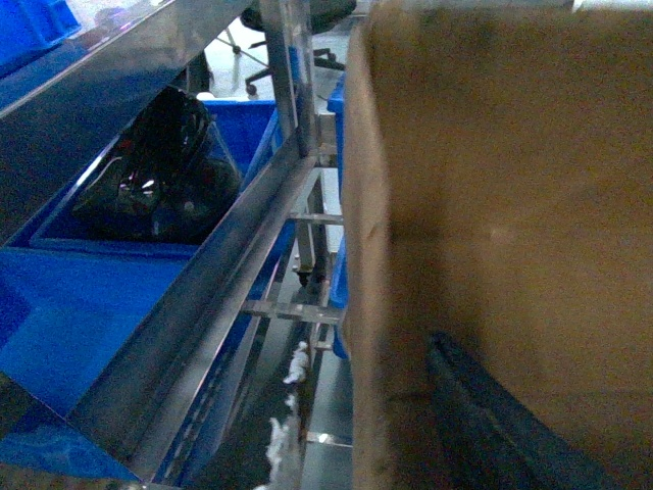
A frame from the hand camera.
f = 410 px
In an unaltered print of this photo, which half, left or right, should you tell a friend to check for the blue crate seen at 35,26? left
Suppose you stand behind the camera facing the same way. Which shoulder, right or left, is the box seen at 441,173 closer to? right
